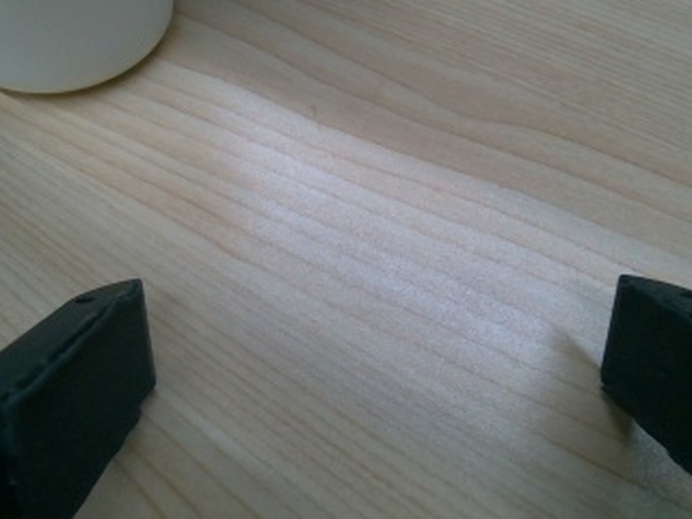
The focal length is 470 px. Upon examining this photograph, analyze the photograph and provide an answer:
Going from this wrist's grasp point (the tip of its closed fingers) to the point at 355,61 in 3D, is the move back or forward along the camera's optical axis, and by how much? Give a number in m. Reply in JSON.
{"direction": "forward", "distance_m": 0.027}

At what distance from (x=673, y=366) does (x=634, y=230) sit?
0.186ft

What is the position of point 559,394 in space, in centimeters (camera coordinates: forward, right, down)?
(9.7, 4.4, 2.8)

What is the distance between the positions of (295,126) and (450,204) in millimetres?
47

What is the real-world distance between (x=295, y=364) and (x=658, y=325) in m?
0.065

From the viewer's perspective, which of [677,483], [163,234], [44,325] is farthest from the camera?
[163,234]

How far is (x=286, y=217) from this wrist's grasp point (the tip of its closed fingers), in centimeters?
2.7

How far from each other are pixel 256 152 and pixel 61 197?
5.0 cm

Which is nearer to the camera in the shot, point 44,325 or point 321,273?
point 44,325

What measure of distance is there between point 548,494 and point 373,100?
0.341ft

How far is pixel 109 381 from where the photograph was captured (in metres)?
0.069

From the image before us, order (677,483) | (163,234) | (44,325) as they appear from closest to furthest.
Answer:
(44,325) → (677,483) → (163,234)

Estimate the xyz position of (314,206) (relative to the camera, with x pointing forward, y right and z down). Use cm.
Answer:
(11.6, -0.8, -1.3)

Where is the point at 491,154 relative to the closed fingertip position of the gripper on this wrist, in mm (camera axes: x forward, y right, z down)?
(12, 32, -34)

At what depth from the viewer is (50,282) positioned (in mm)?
105

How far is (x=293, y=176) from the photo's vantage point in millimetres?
120

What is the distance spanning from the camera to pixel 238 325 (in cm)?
10.2

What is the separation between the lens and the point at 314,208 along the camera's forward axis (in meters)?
0.116

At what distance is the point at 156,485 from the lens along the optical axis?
0.285ft

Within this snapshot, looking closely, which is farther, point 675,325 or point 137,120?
point 137,120

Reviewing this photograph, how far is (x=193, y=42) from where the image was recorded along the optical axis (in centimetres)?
14.2

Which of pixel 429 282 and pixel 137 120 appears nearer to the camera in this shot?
pixel 429 282

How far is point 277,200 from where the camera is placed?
4.59 inches

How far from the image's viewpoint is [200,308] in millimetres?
103

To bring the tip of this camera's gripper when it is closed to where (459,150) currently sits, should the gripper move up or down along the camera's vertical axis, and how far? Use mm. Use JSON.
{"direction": "up", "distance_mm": 35}

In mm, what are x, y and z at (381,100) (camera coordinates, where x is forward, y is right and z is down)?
(133, 10, -45)

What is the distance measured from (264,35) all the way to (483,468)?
132 mm
